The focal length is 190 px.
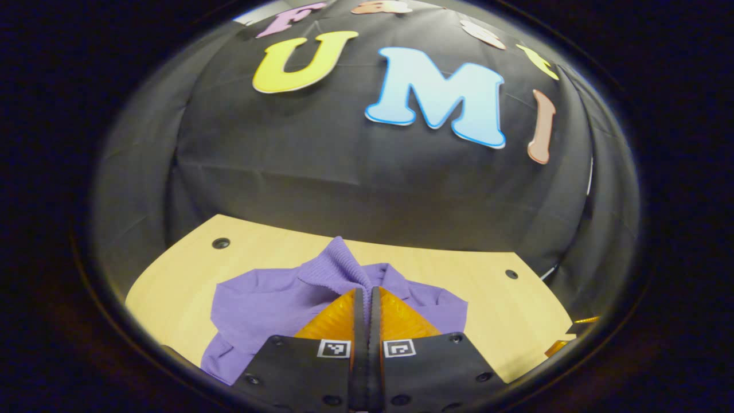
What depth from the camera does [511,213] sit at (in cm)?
48.1

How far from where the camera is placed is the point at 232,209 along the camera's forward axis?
22.02 inches

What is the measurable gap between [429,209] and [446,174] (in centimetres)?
12.2

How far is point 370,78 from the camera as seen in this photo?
35.6 cm

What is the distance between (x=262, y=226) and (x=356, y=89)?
557 millimetres

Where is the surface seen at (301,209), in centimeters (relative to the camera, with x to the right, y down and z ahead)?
(-19.6, -0.5, 52.4)

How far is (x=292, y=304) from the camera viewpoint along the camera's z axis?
228mm

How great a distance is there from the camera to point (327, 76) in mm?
374

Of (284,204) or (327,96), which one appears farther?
(284,204)

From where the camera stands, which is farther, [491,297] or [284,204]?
[284,204]

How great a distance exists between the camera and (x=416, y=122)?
0.386 metres

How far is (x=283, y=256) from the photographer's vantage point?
0.430m

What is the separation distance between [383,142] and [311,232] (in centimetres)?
37.4

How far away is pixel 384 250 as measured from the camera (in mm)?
528

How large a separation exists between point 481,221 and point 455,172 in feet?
0.693

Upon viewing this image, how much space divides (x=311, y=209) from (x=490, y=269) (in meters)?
0.587

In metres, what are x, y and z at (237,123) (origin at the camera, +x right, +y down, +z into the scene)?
(-0.437, -0.336, 0.436)

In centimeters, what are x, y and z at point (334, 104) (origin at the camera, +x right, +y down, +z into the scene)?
(-8.6, -31.4, 40.0)

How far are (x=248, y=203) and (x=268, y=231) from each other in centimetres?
14.0

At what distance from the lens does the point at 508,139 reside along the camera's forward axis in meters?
0.370
